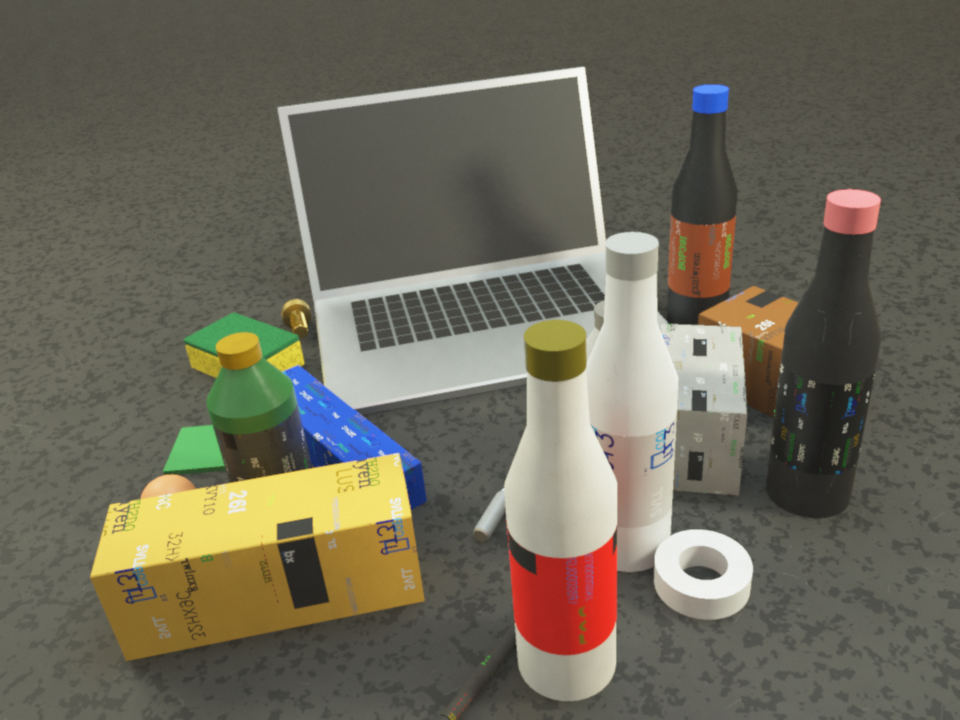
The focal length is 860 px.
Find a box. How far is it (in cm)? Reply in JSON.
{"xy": [708, 407], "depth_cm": 61.3}
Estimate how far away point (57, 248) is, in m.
1.176
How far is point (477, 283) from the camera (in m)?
0.955
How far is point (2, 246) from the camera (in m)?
1.198
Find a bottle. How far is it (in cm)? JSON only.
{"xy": [702, 214], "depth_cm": 78.7}
